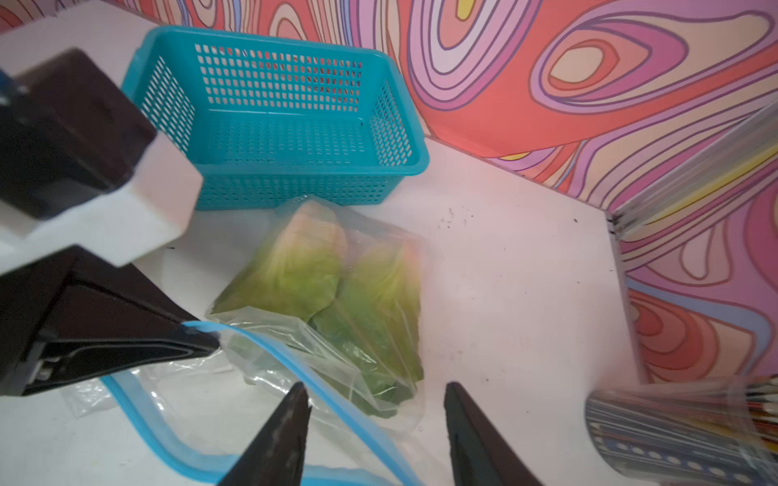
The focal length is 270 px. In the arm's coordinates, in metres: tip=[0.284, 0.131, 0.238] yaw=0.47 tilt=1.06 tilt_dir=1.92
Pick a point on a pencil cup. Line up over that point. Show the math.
Pencil cup: at (673, 438)
Going straight down, the gripper lands at: (330, 423)
Error right in the picture ~ 0.314 m
Error up in the picture ~ -0.008 m
Picture right, in the arm's axes = (cos(yaw), sin(yaw)) = (cos(0.47), sin(0.47)) = (0.892, 0.453)
Picture up, in the arm's axes = (-sin(yaw), cos(yaw)) = (-0.453, 0.892)
Move = error right * picture right + error up * picture up = 0.314 * (0.892, 0.453) + (-0.008) * (-0.453, 0.892) = (0.284, 0.135) m
New position = tip + move = (0.284, 0.131) + (0.284, 0.135) = (0.568, 0.266) m
Distance to move = sqrt(0.284**2 + 0.135**2) = 0.314 m
Lined up before moving (within 0.02 m)? 0.314 >= 0.02, so no
